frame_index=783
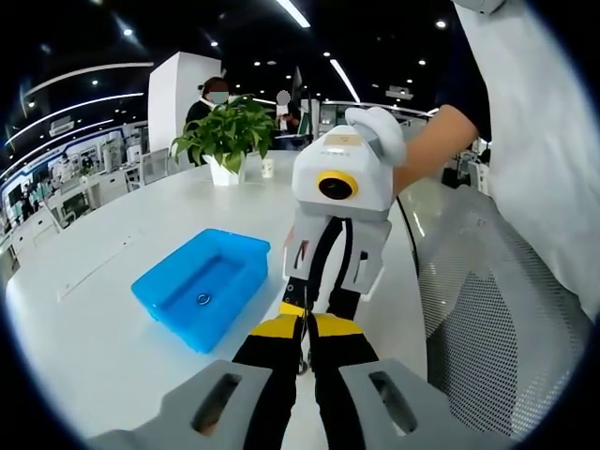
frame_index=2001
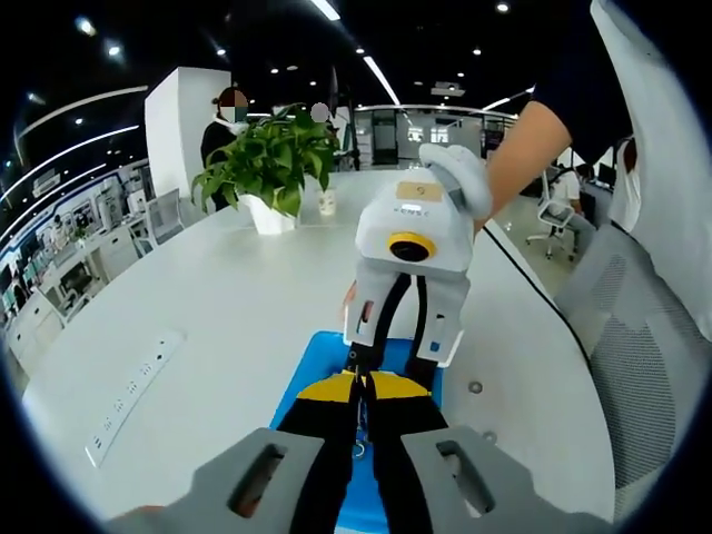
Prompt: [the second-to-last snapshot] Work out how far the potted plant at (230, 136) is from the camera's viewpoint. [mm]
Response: About 513 millimeters from the camera.

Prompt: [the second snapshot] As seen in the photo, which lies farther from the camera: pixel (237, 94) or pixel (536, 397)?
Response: Farther: pixel (237, 94)

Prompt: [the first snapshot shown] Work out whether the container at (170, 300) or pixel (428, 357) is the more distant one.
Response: The container at (170, 300), it's more distant.

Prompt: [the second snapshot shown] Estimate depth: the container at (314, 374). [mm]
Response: About 202 millimeters.

